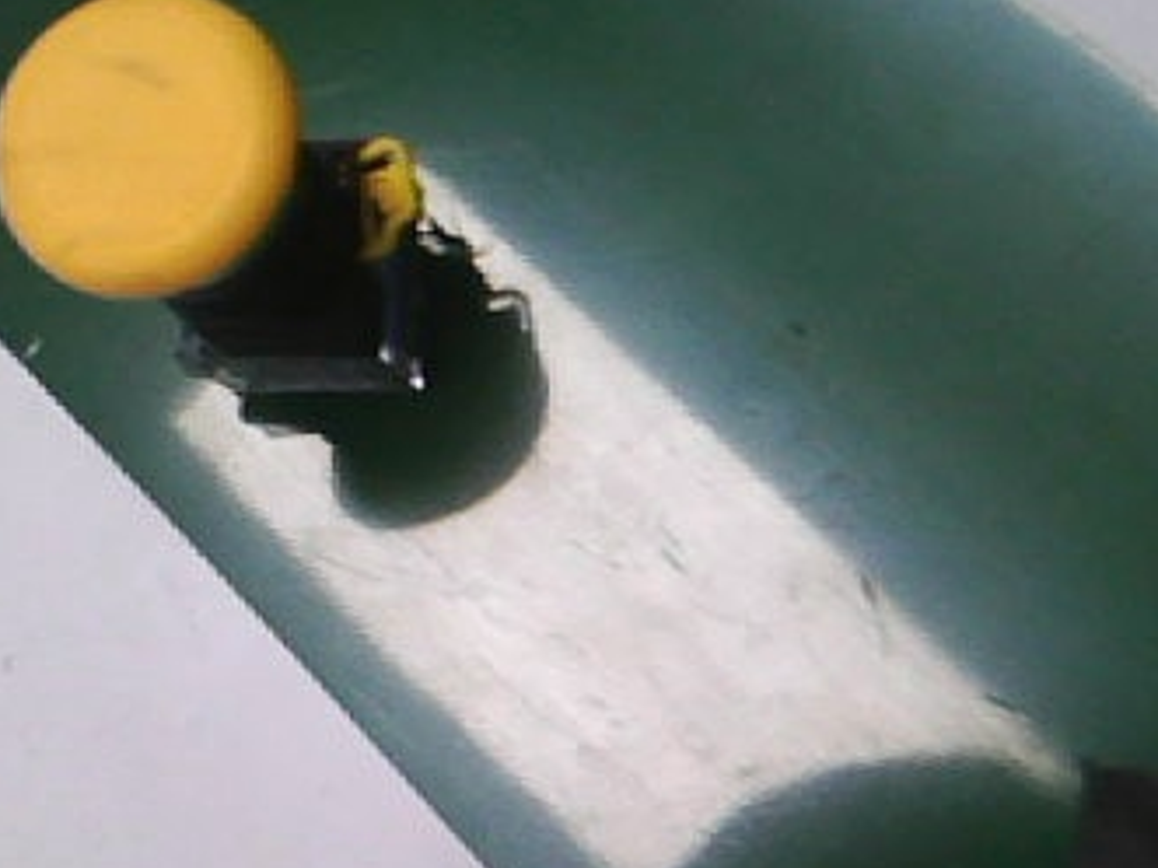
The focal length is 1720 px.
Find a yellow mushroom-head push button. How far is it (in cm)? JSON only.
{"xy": [155, 173], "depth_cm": 19.9}
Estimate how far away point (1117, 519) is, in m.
0.235
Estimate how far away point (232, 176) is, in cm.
19.7
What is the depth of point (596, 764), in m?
0.245
